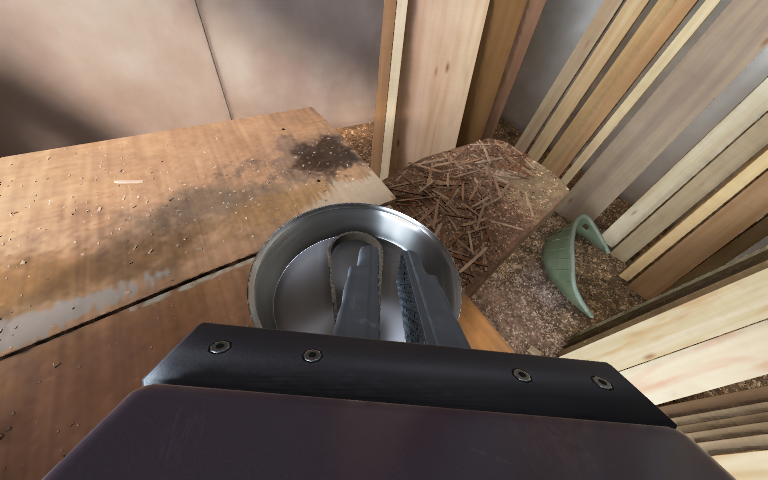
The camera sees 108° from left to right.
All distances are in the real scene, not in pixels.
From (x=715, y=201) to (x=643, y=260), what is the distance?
319 millimetres

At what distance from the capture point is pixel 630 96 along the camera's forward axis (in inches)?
47.59

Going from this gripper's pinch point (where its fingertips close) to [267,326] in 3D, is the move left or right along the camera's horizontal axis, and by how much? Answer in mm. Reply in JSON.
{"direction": "left", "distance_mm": 77}

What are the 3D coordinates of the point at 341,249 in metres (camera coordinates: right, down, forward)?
(-0.038, 0.009, 0.251)

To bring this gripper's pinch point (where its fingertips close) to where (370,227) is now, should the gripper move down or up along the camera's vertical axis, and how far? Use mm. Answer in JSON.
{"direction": "up", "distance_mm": 28}

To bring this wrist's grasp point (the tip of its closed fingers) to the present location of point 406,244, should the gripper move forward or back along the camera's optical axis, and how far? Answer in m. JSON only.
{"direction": "forward", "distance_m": 0.071}

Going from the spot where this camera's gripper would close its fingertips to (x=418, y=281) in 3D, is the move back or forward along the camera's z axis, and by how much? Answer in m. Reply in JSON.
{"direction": "back", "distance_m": 0.048}

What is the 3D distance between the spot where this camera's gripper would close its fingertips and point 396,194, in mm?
254

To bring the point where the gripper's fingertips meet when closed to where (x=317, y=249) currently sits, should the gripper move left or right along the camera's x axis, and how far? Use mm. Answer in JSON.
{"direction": "left", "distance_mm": 61}

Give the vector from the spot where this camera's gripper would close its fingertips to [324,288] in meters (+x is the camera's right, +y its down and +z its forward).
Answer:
(-0.050, 0.022, 0.038)

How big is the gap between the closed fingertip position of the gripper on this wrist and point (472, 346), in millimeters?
103

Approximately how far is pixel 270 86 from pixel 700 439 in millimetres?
2140

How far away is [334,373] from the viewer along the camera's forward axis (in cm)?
6.0

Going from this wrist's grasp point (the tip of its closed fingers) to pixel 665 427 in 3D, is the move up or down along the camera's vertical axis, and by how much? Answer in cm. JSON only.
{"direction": "down", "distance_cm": 2.3}

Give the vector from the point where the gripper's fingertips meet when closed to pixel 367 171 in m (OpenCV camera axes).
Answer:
(-0.023, -0.102, 0.162)

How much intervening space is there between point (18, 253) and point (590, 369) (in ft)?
1.243

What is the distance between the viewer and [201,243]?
0.823ft

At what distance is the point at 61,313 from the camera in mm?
199

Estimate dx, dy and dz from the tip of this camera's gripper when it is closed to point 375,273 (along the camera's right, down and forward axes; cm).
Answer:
(-0.7, 0.0, -4.5)

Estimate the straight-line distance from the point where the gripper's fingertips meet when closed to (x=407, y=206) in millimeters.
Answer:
236
